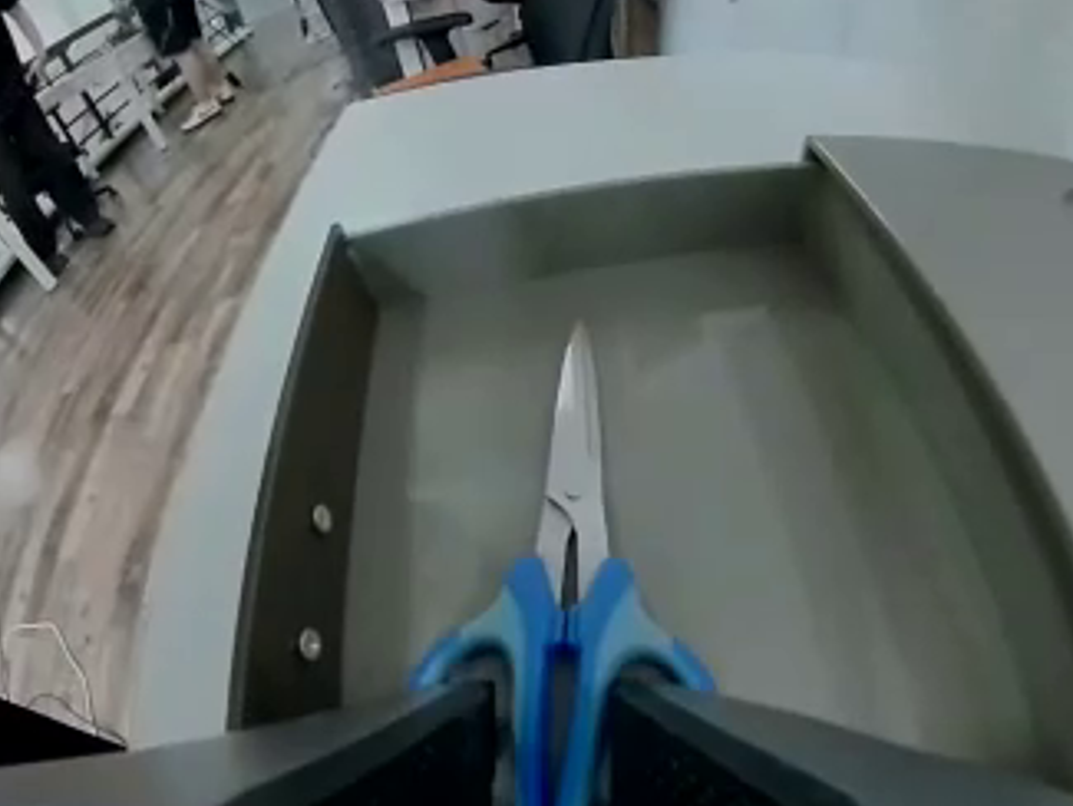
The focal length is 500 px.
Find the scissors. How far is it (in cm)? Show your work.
Position in the image: (543, 612)
Endpoints: (495, 602), (710, 676)
Size in the image = √((710 - 495)² + (676 - 602)²) = 227 px
Actual size ≈ 5.4 cm
Depth = focal length × actual size / size in the image = 500 × 5.4 / 227 = 11.9 cm
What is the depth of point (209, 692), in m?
0.103
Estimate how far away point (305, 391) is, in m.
0.129
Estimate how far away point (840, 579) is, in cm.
11.9
